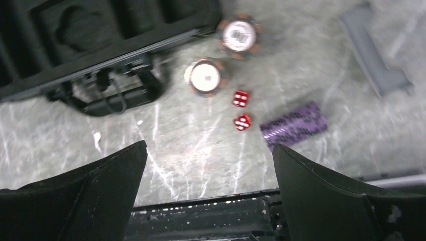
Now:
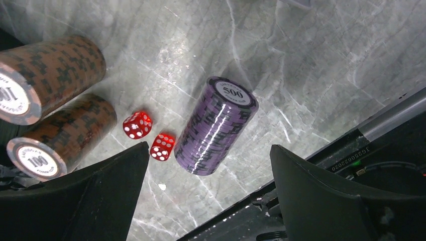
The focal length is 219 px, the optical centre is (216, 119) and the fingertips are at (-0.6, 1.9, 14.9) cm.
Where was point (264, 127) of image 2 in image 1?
[309, 147]
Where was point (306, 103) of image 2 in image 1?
[341, 146]
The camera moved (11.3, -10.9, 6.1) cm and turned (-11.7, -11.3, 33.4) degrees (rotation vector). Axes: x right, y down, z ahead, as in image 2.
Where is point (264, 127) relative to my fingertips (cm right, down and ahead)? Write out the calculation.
Match in image 1: (309, 147)
Lens distortion: small
Without the rotation = (309, 147) rotated by (11.7, 11.3, -33.4) degrees = (352, 28)
Shift in y = 28 − 127 = -99 px
Pixels from centre = 28 − 119 = -91 px
Depth = (focal length × move down − pixels from centre × move ahead) ÷ shift = (219 × (-10.9) − (-91) × 6.1) ÷ (-99) = (-2387.1 − (-555.1)) ÷ (-99) = -1832 ÷ (-99) = 18.5 cm
Right of the camera = (x − centre x) × depth ÷ focal length = (264 − 216) × 18.5 ÷ 219 = 4.1 cm
Down from the camera = (y − centre y) × depth ÷ focal length = (127 − 119) × 18.5 ÷ 219 = 0.7 cm
From the fingertips = (right, down, depth) − fingertips = (4.1, 0.7, 18.5) − (-0.6, 1.9, 14.9) = (4.7, -1.2, 3.6) cm
Would closing now pinch that exact spot? no
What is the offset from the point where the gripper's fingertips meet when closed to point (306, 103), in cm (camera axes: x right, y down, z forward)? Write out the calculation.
Match in image 1: (341, 146)
Lens distortion: small
Without the rotation = (341, 146) rotated by (11.7, 11.3, -33.4) degrees = (389, 3)
Shift in y = 3 − 103 = -100 px
Pixels from centre = 3 − 119 = -116 px
Depth = (focal length × move down − pixels from centre × move ahead) ÷ shift = (219 × (-10.9) − (-116) × 6.1) ÷ (-100) = (-2387.1 − (-707.6)) ÷ (-100) = -1679.5 ÷ (-100) = 16.8 cm
Right of the camera = (x − centre x) × depth ÷ focal length = (306 − 216) × 16.8 ÷ 219 = 6.9 cm
Down from the camera = (y − centre y) × depth ÷ focal length = (103 − 119) × 16.8 ÷ 219 = -1.2 cm
From the fingertips = (right, down, depth) − fingertips = (6.9, -1.2, 16.8) − (-0.6, 1.9, 14.9) = (7.5, -3.1, 1.9) cm
Would closing now pinch that exact spot? no
